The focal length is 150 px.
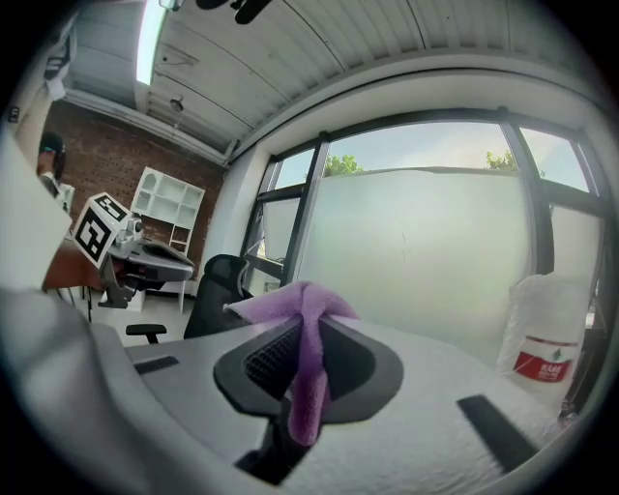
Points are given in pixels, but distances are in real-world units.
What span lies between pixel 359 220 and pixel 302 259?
1.940ft

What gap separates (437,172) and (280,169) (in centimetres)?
183.5

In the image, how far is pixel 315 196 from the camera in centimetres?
132.6

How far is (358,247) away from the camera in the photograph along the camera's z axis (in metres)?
0.998

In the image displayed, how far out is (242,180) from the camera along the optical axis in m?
1.714

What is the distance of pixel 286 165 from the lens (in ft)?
6.028

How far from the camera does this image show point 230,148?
2.019 meters

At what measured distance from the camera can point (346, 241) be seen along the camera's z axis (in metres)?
1.065

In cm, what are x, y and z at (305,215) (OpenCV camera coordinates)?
(-5.6, -24.8, 126.7)

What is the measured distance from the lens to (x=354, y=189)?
110.6cm

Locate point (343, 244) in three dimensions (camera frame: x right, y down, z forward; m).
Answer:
(0.242, 0.007, 1.072)

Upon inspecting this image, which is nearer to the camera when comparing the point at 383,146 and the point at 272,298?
the point at 272,298

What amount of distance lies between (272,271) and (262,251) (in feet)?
1.735

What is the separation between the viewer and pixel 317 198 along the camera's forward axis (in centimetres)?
132.9

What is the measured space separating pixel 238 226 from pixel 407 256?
181.8 centimetres

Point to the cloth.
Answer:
(308, 358)

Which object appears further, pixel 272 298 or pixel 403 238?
pixel 403 238

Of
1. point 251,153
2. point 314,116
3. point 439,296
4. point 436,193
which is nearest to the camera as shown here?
point 439,296
